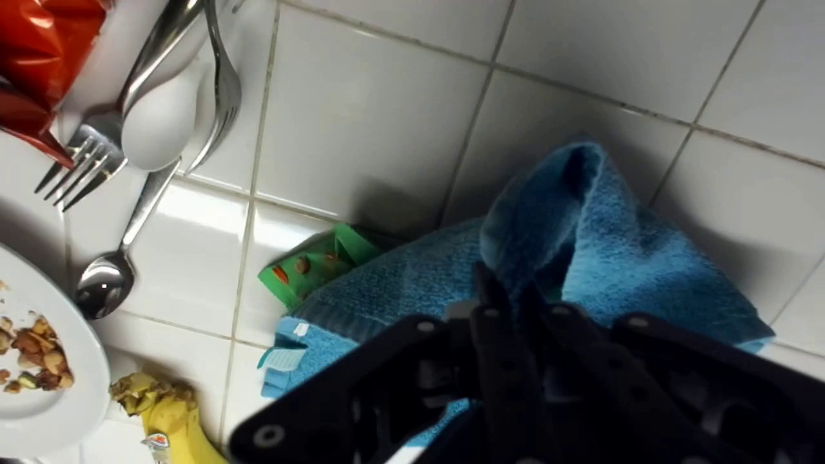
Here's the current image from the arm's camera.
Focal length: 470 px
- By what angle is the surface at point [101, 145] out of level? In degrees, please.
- 6°
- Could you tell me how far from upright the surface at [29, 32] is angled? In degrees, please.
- 77°
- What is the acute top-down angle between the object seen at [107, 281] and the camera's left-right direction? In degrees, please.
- 50°
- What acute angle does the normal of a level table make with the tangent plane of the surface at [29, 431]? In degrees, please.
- 79°
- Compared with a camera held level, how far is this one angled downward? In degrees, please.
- 64°
